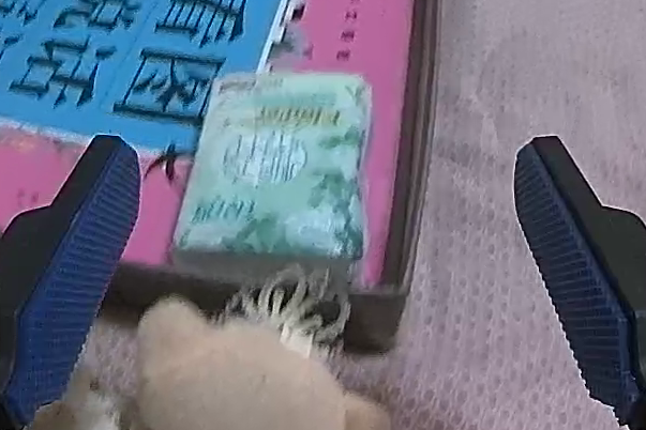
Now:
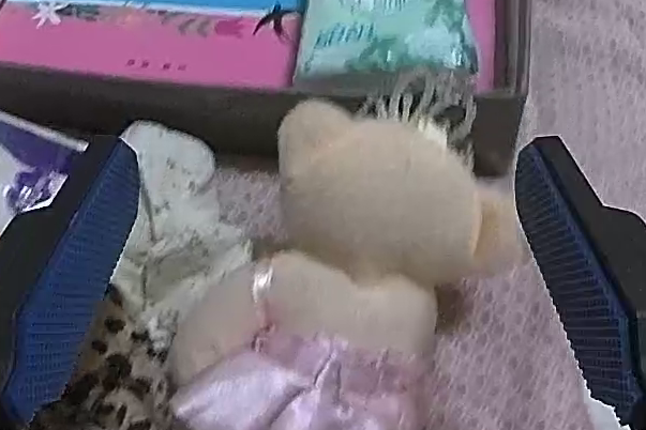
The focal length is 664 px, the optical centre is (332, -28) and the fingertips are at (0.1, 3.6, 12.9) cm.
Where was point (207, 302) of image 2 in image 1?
out of view
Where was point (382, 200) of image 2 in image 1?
[236, 410]
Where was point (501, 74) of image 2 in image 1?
[390, 259]
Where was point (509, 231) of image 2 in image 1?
out of view
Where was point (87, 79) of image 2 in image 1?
out of view
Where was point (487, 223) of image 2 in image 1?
[352, 428]
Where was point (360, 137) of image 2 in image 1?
[217, 346]
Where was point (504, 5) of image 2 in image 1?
[403, 174]
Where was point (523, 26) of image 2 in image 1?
[417, 205]
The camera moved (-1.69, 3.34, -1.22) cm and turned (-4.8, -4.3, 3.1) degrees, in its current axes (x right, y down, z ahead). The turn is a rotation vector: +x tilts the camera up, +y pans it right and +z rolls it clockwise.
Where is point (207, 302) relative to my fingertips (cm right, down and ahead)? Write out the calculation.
Same point in image 1: out of view, so can't triangulate
Estimated depth ≈ 13.7 cm
Right of the camera ≈ -2.9 cm
Down from the camera ≈ 7.6 cm
From the fingertips = (right, down, depth) − fingertips = (-2.9, 7.6, 13.7) − (0.1, 3.6, 12.9) = (-3.0, 4.0, 0.8) cm
Would the fingertips close on that exact spot? no
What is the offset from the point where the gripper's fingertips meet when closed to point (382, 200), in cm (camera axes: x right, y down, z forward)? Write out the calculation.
Same point in image 1: (236, 410)
Lens distortion: too large to triangulate
Estimated depth ≈ 13.5 cm
Right of the camera ≈ 1.0 cm
Down from the camera ≈ 4.8 cm
From the fingertips = (right, down, depth) − fingertips = (1.0, 4.8, 13.5) − (0.1, 3.6, 12.9) = (0.9, 1.2, 0.6) cm
Would the fingertips close on that exact spot? maybe
